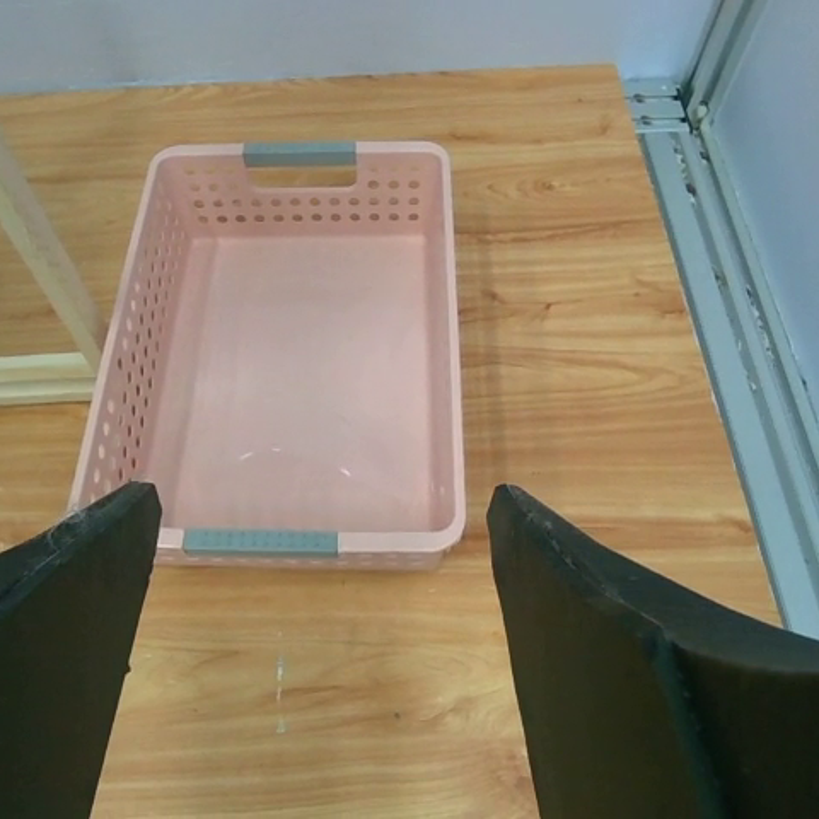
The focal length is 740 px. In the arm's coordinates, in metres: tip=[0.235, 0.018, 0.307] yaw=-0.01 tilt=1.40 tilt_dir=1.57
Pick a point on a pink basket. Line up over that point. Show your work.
Pink basket: at (275, 405)
Going straight down, the gripper lands at: (369, 714)
Gap right in the image ≈ -0.062 m
Gap up in the image ≈ 0.198 m
Image right, in the arm's axes = (cos(yaw), sin(yaw)) = (cos(-0.01), sin(-0.01)) = (1.000, -0.010)
Image up, in the arm's axes = (-sin(yaw), cos(yaw)) = (0.010, 1.000)
Move = gap right × image right + gap up × image up = -0.062 × (1.000, -0.010) + 0.198 × (0.010, 1.000) = (-0.060, 0.199) m
Goal = tip + move = (0.235, 0.018) + (-0.060, 0.199) = (0.175, 0.217) m
Distance to move = √((-0.060)² + 0.199²) = 0.208 m
Already lined up (within 0.02 m)? 0.208 ≥ 0.02, so no
